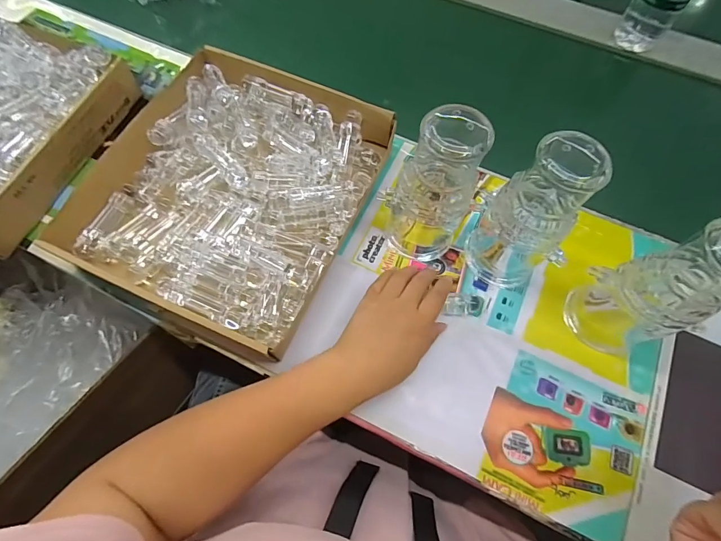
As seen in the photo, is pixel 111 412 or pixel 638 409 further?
pixel 111 412

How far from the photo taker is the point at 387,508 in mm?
386

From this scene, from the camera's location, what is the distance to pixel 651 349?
40.6cm

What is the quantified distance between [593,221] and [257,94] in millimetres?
436

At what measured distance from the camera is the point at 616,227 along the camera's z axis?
46.5cm

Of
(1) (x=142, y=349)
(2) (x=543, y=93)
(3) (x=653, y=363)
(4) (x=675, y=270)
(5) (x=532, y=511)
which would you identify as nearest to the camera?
(4) (x=675, y=270)

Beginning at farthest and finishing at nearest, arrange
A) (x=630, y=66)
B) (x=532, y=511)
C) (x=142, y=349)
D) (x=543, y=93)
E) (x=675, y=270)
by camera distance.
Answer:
(x=543, y=93), (x=630, y=66), (x=142, y=349), (x=532, y=511), (x=675, y=270)

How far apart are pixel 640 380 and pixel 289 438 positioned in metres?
0.350

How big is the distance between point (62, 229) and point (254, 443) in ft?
1.003

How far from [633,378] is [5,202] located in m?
0.671

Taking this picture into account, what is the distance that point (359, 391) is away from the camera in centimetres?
34.9

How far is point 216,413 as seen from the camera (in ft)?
1.044

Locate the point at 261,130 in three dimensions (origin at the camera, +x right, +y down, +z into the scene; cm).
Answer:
(-11.8, -16.7, 46.3)

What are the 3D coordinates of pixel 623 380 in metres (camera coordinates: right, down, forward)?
(0.266, 0.111, 0.393)

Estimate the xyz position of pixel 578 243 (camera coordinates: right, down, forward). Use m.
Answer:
(0.257, -0.032, 0.459)

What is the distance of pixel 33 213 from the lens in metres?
0.439

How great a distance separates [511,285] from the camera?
42.9 cm

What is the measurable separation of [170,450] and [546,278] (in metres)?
0.401

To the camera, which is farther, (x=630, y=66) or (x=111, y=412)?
(x=630, y=66)

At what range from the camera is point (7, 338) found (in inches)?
22.65

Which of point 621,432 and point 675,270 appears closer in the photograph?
point 675,270

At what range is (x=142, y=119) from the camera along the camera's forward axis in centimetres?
44.8

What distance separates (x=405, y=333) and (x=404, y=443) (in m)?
0.108
